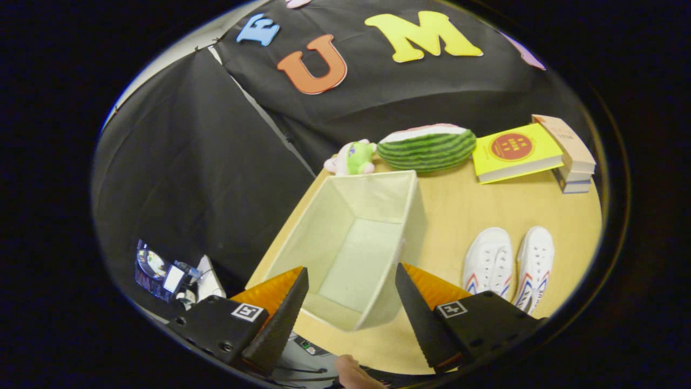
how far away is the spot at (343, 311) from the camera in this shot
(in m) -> Estimated at 0.257 metres.
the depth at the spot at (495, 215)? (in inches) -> About 11.2 inches.
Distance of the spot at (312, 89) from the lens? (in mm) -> I'd say 617 millimetres.
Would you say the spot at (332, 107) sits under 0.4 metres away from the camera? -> No
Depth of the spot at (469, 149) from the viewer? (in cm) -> 37.8 centimetres or so.
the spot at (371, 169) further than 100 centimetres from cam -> No
